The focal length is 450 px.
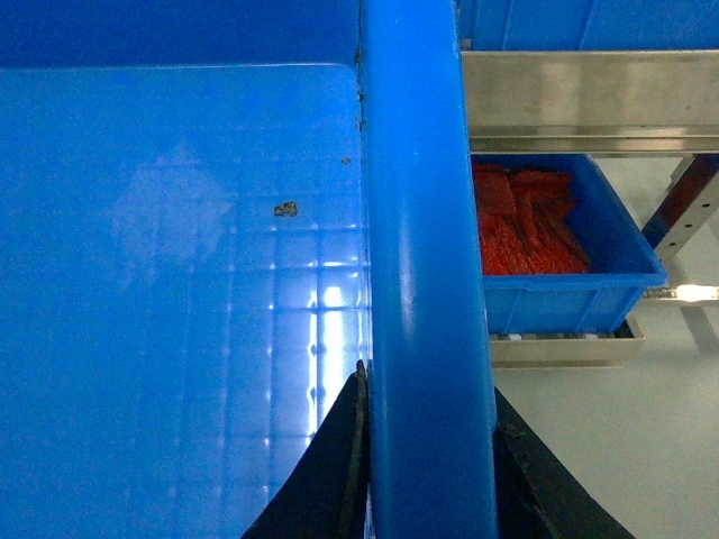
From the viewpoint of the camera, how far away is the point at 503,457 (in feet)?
0.244

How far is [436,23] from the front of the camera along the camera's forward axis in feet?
0.271

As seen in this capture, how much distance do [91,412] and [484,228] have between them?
0.769 metres

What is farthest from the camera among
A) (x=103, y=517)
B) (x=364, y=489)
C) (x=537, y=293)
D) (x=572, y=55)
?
(x=537, y=293)

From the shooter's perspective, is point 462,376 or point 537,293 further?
point 537,293

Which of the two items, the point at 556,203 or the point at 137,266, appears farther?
the point at 556,203

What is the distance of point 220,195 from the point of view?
24.8 cm

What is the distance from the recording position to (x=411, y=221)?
7.4 cm

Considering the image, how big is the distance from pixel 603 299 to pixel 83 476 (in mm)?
819

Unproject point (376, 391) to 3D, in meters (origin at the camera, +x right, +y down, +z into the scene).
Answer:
(0.001, 0.018, 0.070)

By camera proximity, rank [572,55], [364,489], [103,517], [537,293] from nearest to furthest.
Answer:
[364,489] < [103,517] < [572,55] < [537,293]

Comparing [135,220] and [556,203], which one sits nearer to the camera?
[135,220]

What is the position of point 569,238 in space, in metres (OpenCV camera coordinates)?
(0.408, -0.081, 0.908)

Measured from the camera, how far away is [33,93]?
0.870ft

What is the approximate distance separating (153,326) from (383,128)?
19.4 cm

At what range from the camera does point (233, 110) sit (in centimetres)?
26.1

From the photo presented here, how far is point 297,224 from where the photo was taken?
24.3 cm

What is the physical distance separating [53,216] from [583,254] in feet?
2.918

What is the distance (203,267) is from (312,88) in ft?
0.402

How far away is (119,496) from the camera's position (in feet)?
0.667

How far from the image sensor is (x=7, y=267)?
23.7 cm

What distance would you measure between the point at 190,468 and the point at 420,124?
0.195 metres

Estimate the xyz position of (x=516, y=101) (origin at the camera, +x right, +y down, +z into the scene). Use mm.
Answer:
(143, -170, 430)
